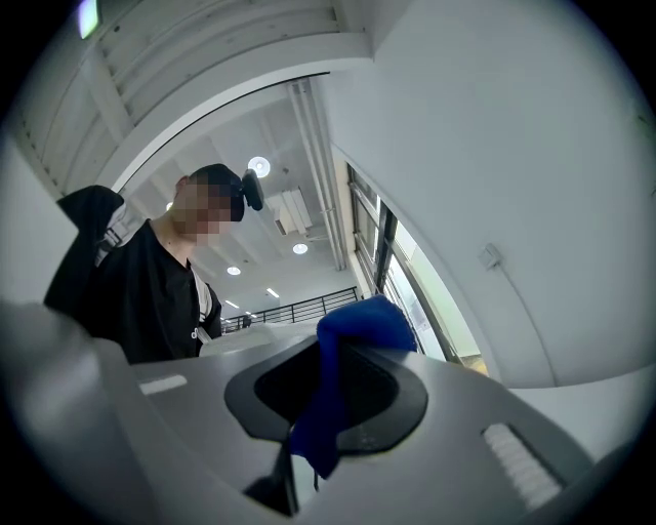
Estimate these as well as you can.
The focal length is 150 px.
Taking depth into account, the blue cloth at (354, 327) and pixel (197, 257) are 644 cm apart.
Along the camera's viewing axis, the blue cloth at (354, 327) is 9 cm out.
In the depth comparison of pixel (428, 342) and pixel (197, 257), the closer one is pixel (428, 342).
